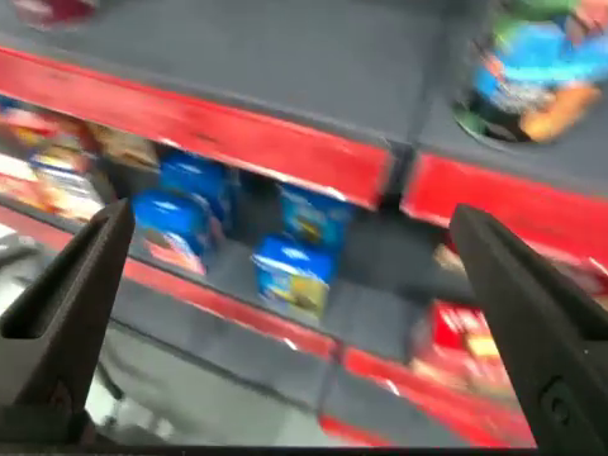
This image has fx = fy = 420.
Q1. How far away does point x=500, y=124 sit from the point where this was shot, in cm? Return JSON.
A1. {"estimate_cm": 25.9}

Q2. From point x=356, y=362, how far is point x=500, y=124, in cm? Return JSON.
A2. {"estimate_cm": 45.9}

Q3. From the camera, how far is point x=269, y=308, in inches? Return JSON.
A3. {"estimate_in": 25.2}

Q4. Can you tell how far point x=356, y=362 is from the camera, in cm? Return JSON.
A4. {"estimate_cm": 63.1}

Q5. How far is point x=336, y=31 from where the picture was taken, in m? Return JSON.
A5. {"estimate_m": 0.328}

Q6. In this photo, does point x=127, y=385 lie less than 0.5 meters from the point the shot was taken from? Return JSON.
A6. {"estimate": false}

